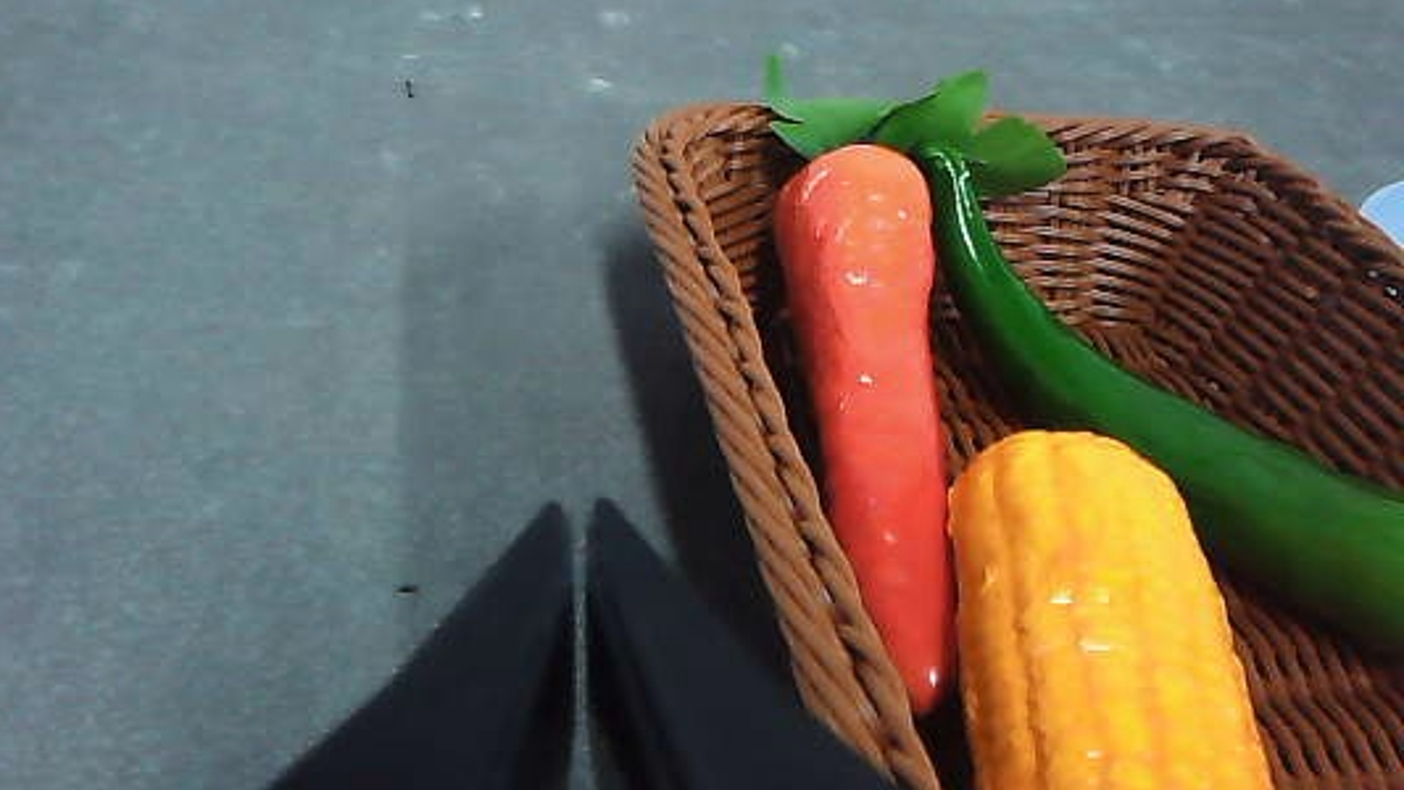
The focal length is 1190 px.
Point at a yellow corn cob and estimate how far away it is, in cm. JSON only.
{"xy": [1102, 680], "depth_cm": 19.4}
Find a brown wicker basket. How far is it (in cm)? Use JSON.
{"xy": [1202, 259], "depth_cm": 35.6}
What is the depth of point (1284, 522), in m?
0.260
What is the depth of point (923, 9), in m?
0.616
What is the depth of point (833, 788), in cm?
7.4
